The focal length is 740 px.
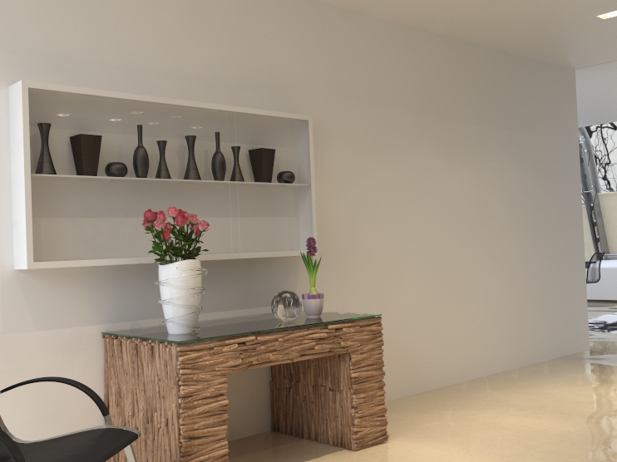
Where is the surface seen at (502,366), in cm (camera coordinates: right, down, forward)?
(172, 119, 652)

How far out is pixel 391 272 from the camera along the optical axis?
559 cm

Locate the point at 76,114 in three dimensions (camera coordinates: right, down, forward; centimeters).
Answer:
(-119, -60, 377)

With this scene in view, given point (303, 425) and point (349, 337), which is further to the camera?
point (303, 425)

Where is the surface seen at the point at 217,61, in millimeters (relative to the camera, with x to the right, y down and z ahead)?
(-567, -1060, 4591)

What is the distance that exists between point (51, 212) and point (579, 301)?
5.62 metres

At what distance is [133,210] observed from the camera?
3.97 meters

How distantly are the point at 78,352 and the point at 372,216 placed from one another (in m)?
2.43

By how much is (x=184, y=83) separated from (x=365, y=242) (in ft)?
5.94

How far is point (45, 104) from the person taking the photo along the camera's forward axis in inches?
144

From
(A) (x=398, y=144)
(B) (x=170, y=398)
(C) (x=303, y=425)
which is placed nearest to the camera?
(B) (x=170, y=398)

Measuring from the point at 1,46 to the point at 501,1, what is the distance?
11.4 feet

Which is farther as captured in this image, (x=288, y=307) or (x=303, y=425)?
(x=303, y=425)

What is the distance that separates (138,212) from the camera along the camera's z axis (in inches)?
157

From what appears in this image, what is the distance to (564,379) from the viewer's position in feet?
19.8

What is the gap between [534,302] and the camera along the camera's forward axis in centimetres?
692

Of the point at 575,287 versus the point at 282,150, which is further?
the point at 575,287

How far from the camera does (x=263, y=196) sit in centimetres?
457

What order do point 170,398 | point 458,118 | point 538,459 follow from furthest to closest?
1. point 458,118
2. point 538,459
3. point 170,398

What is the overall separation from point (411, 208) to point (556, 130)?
243 cm

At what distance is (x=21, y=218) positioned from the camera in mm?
3614

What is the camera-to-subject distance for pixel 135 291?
4141 mm

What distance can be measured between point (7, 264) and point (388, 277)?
2.83 m
